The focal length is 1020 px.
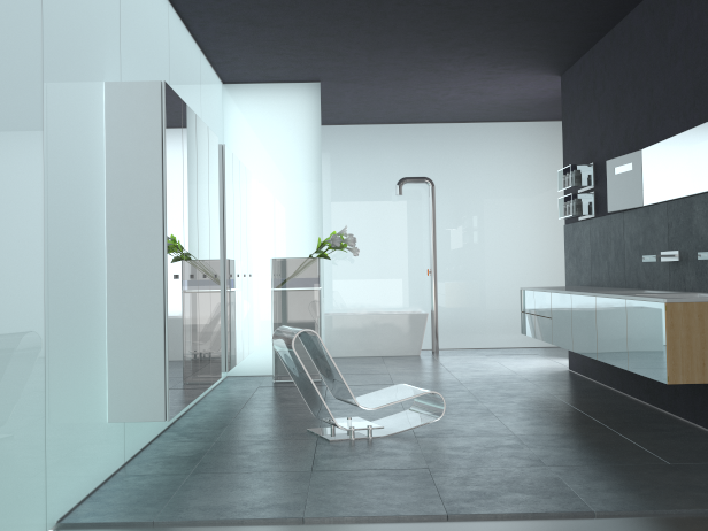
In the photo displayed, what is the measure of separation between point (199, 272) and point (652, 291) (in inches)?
158

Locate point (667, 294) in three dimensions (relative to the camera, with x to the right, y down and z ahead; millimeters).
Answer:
(2419, 225, 7884)

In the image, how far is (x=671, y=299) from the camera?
6.67m

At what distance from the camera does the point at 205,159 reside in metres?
8.47

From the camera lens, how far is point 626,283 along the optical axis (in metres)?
10.2

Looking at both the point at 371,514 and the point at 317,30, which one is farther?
the point at 317,30

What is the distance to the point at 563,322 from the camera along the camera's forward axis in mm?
9819

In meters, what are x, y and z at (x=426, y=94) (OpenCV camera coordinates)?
(1.03, -2.41, 14.30)

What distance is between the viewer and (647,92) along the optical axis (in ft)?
30.8

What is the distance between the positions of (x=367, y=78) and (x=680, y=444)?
7.03 meters

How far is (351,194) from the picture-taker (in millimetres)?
16943

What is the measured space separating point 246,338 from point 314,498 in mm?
5883

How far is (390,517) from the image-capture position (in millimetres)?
5448

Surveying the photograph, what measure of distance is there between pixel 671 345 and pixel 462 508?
2.00 m

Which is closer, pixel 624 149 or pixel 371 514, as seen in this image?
pixel 371 514

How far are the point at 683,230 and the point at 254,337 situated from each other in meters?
6.24

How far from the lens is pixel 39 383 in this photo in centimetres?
517

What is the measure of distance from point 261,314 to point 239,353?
2.19 meters

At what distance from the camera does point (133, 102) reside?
21.7ft

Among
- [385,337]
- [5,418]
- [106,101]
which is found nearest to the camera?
[5,418]

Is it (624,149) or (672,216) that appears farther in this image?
(624,149)

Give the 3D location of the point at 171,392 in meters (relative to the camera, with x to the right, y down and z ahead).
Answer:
(-1.20, 0.83, 6.72)

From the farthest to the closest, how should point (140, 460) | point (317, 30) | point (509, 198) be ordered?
point (509, 198) → point (317, 30) → point (140, 460)
